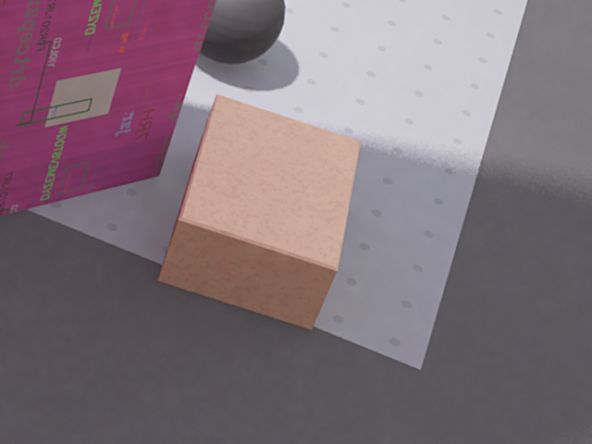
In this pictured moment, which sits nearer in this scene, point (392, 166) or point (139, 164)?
point (139, 164)

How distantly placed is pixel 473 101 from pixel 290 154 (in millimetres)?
130

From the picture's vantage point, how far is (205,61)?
25.91 inches

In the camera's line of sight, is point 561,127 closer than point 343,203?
No

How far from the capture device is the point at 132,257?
56.8cm

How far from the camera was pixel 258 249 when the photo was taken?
54.8cm

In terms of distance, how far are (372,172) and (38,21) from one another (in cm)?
16.9

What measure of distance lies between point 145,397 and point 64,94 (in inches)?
3.79

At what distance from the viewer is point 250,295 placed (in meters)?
0.56

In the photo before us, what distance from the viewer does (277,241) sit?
550mm

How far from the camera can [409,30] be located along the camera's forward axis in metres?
0.71

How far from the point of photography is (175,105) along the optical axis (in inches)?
22.75

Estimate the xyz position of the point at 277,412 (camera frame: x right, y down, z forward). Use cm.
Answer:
(-0.6, 5.8, 53.7)

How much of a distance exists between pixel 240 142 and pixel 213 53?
7.3 centimetres

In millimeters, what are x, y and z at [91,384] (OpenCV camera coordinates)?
(-61, 48, 523)

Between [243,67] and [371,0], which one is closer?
[243,67]

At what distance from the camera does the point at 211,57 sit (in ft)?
2.13
